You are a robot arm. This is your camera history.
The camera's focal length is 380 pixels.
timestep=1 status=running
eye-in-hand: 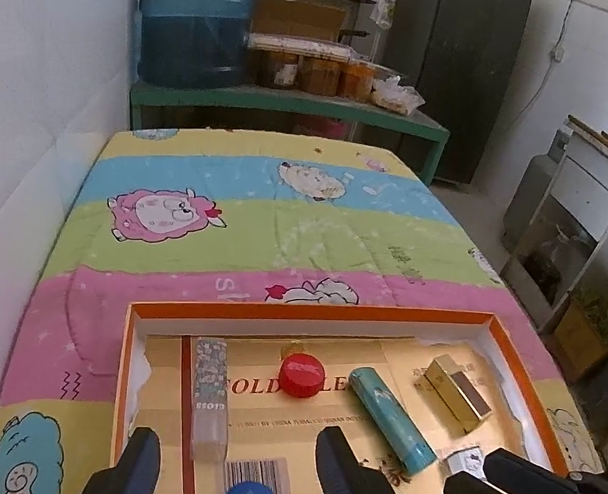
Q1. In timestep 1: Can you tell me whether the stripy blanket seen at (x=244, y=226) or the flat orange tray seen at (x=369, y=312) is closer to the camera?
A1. the flat orange tray

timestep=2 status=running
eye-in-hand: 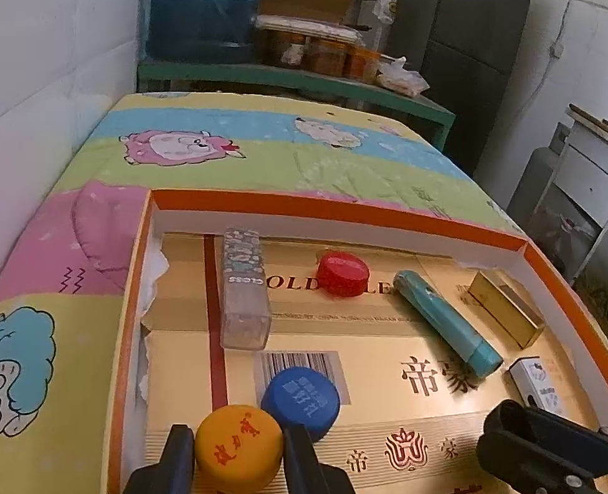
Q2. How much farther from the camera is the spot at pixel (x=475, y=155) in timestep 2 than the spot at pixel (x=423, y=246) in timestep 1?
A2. 1.705 metres

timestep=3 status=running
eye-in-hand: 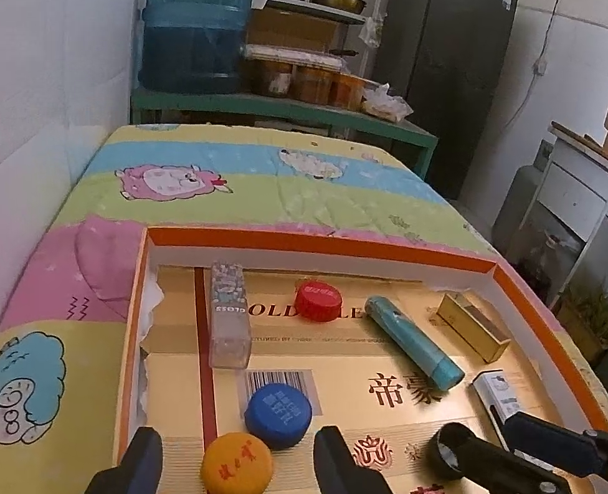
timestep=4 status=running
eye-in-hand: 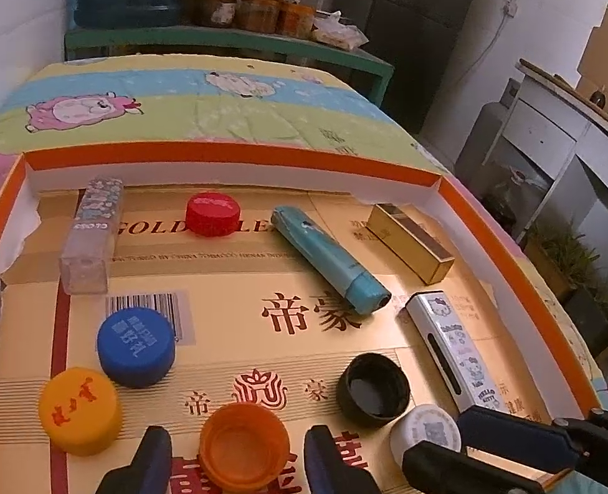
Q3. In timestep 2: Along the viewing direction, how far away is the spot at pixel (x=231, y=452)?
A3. approx. 0.105 metres

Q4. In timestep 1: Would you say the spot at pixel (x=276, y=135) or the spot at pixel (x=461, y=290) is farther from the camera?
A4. the spot at pixel (x=276, y=135)

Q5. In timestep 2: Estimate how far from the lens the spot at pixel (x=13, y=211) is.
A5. approx. 0.212 metres

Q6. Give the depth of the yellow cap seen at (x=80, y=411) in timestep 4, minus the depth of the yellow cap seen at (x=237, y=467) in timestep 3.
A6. -0.032 metres

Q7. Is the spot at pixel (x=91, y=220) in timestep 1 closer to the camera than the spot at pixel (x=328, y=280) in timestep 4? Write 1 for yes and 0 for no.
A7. 0

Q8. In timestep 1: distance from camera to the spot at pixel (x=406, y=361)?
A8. approx. 0.284 metres

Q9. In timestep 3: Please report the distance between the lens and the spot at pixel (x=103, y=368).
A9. approx. 0.172 metres

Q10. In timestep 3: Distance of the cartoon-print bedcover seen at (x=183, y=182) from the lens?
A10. approx. 0.396 metres

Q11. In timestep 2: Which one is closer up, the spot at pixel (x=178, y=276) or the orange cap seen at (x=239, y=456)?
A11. the orange cap seen at (x=239, y=456)

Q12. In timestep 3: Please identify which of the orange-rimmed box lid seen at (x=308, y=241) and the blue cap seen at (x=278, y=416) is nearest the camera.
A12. the blue cap

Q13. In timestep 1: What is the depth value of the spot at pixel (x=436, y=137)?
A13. approx. 0.992 metres

